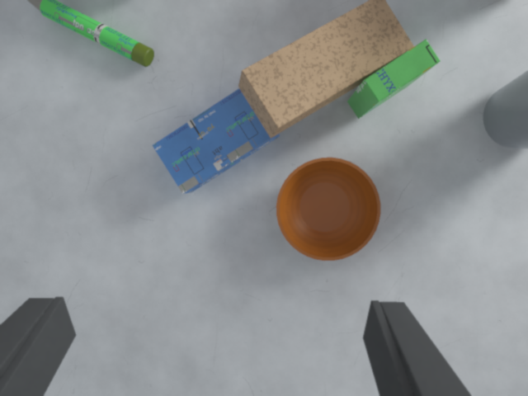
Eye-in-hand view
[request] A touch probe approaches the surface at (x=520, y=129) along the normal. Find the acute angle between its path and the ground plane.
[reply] Around 7 deg
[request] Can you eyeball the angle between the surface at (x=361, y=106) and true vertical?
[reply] Around 0 deg
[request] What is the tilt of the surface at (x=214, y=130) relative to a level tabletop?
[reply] Around 0 deg
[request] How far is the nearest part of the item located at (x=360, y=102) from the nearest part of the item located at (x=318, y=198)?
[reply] Around 0.045 m
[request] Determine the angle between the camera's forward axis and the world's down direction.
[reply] Around 4 deg
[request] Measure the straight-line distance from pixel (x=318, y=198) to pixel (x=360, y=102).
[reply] Around 0.096 m
